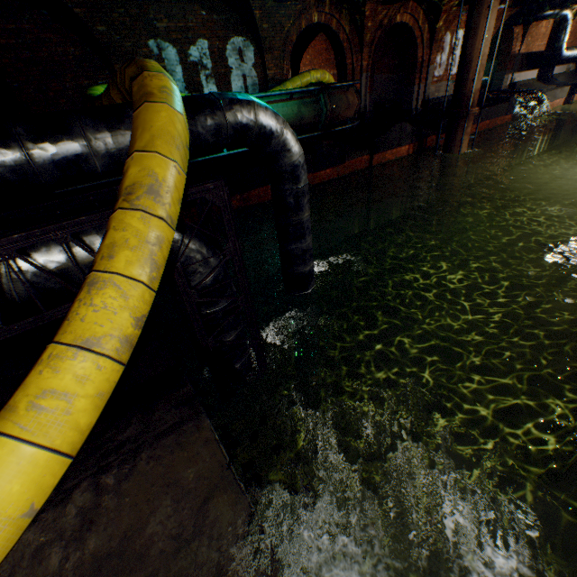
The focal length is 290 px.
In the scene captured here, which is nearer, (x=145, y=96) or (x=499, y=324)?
(x=145, y=96)

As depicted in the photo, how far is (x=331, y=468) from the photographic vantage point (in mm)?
6531

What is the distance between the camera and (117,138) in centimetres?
293

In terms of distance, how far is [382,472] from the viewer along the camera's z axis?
20.9 ft

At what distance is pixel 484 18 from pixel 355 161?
252 inches

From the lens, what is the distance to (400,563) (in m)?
5.14

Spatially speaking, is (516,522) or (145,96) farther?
(516,522)

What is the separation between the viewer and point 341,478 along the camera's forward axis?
250 inches

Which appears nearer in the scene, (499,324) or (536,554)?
(536,554)

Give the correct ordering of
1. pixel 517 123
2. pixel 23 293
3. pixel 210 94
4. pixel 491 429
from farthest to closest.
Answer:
pixel 517 123
pixel 491 429
pixel 210 94
pixel 23 293

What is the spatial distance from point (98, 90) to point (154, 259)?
5.26 metres

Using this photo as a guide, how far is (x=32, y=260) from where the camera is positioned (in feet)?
7.06

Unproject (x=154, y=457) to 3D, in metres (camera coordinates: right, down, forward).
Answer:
(-0.85, 1.07, 1.83)

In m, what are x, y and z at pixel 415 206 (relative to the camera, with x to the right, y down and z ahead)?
(7.24, -4.67, 16.50)

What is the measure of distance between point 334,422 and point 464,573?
3464 millimetres

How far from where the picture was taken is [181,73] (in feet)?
30.6

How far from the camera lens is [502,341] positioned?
902 cm

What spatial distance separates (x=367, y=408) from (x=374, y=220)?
975 centimetres

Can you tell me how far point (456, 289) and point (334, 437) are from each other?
817 centimetres

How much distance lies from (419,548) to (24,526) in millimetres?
6563

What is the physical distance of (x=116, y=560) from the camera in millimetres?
1565

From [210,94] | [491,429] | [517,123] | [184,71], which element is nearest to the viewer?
[210,94]

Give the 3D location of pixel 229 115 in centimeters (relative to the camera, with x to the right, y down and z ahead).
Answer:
(-71, -207, 346)
